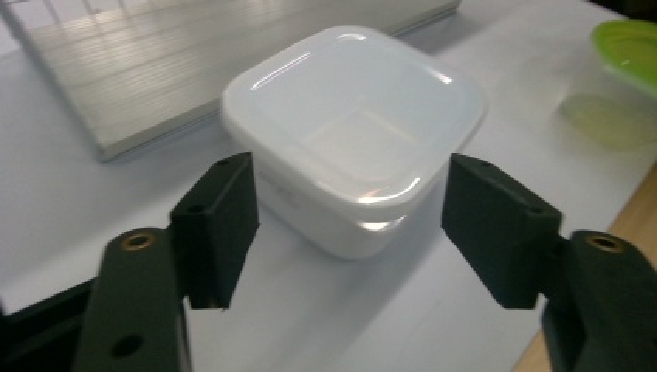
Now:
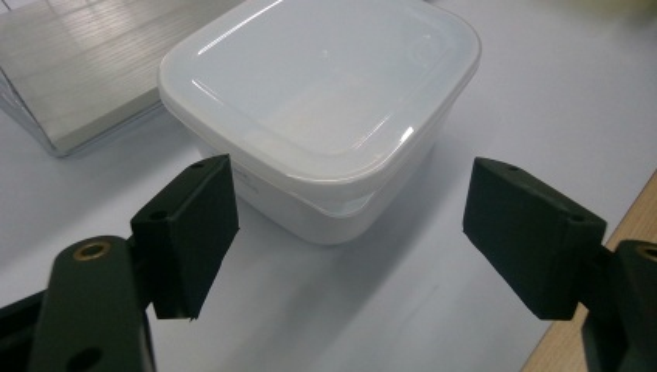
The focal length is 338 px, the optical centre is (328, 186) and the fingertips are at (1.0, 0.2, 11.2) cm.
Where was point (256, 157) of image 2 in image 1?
[294, 169]
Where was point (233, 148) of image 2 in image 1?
[275, 159]
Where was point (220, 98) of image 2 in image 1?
[274, 119]
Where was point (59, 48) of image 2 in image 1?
[104, 63]
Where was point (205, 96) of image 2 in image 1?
[261, 117]
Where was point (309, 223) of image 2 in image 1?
[336, 238]
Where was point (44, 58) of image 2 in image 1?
[90, 70]
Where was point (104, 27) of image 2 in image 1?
[144, 48]
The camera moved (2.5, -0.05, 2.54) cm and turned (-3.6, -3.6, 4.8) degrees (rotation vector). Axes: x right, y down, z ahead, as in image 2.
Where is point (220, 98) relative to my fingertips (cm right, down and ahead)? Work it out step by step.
In image 1: (274, 119)
Lens distortion: small
Without the rotation = (274, 119) rotated by (3.6, 3.6, -4.8) degrees = (289, 101)
Disparity in x = 289 − 220 = 69 px
Pixels from centre = 289 − 328 = -39 px
Depth = (focal length × move right − pixels from centre × move ahead) ÷ disparity = (338 × 2.5 − (-39) × 2.54) ÷ 69 = (845 − (-99.06)) ÷ 69 = 944.06 ÷ 69 = 13.7 cm
Right of the camera = (x − centre x) × depth ÷ focal length = (220 − 328) × 13.7 ÷ 338 = -4.4 cm
Down from the camera = (y − centre y) × depth ÷ focal length = (98 − 186) × 13.7 ÷ 338 = -3.6 cm
Offset = (right, down, depth) − fingertips = (-4.4, -3.6, 13.7) − (1.0, 0.2, 11.2) = (-5.4, -3.8, 2.5) cm
Between the fingers? no
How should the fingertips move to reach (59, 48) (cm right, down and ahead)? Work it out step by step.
In image 1: (104, 63)
Lens distortion: small
Without the rotation = (104, 63) rotated by (3.6, 3.6, -4.8) degrees = (119, 62)
Disparity in x = 119 − 59 = 60 px
Pixels from centre = 119 − 328 = -209 px
Depth = (focal length × move right − pixels from centre × move ahead) ÷ disparity = (338 × 2.5 − (-209) × 2.54) ÷ 60 = (845 − (-530.86)) ÷ 60 = 1375.86 ÷ 60 = 22.9 cm
Right of the camera ≈ -18.4 cm
Down from the camera ≈ -9.5 cm
Offset = (right, down, depth) − fingertips = (-18.4, -9.5, 22.9) − (1.0, 0.2, 11.2) = (-19.4, -9.7, 11.7) cm
Between the fingers? no
